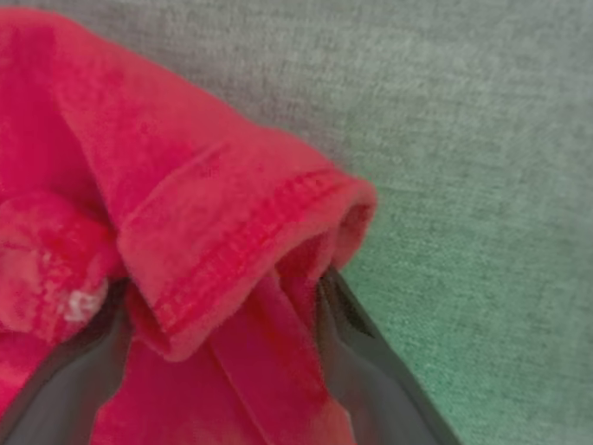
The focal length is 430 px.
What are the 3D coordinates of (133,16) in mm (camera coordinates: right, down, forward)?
(-34, -44, 87)

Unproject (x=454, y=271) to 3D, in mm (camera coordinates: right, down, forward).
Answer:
(34, 11, 100)

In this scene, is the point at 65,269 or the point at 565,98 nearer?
the point at 65,269

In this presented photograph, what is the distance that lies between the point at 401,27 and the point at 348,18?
11mm

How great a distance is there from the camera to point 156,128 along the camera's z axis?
2.87 inches

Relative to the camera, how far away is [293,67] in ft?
0.30

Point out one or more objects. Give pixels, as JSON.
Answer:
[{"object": "red hem", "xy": [235, 235]}]

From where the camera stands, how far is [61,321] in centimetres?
6.9

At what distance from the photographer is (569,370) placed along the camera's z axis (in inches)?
4.13

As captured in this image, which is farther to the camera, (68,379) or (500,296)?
(500,296)

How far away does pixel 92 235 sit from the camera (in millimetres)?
75

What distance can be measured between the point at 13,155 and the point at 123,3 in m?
0.04

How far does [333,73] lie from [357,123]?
11 mm

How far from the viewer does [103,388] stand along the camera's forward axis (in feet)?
0.24

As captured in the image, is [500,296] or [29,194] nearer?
[29,194]

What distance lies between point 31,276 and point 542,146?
0.10 metres

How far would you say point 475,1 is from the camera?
90 millimetres

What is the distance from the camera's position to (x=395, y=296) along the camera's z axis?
10.0 cm
